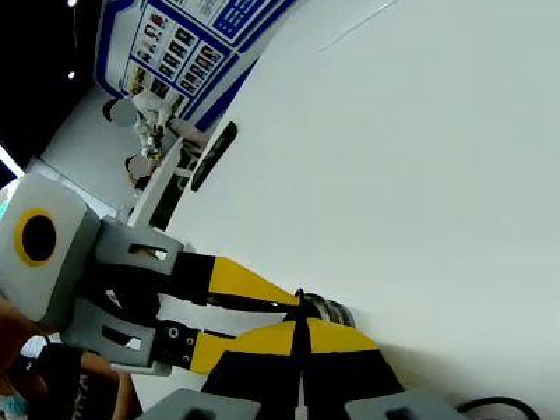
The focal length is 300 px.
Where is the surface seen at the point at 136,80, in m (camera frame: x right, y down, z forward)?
(-1.888, -1.612, 3.223)

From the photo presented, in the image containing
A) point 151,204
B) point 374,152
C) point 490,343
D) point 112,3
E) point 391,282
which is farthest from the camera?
point 112,3

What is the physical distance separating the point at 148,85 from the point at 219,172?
138.11 inches

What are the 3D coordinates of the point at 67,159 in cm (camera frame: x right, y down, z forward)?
(-308.4, -63.4, 343.1)

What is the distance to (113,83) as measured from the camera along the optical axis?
3410mm

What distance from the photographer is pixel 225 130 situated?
587mm

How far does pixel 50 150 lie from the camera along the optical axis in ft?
10.868

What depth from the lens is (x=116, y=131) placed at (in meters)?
3.761

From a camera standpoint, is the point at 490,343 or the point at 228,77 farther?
the point at 228,77

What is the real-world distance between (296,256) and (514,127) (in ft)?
0.523

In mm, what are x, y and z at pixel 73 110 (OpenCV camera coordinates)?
(-3149, -1383, 3475)

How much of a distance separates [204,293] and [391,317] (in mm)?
91

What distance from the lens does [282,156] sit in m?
0.316

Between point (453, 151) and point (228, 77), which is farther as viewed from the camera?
point (228, 77)

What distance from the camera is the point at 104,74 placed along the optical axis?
10.848 ft

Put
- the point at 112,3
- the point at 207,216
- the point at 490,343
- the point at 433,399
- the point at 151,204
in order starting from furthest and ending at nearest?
the point at 112,3
the point at 151,204
the point at 207,216
the point at 490,343
the point at 433,399

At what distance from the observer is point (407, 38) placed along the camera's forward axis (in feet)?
0.734

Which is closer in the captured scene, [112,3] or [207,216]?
[207,216]

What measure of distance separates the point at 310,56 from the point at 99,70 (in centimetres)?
417.4

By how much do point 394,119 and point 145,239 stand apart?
0.586 feet

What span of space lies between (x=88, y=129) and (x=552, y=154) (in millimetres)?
4709

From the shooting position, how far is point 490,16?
140mm

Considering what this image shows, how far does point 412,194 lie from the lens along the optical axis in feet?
0.478
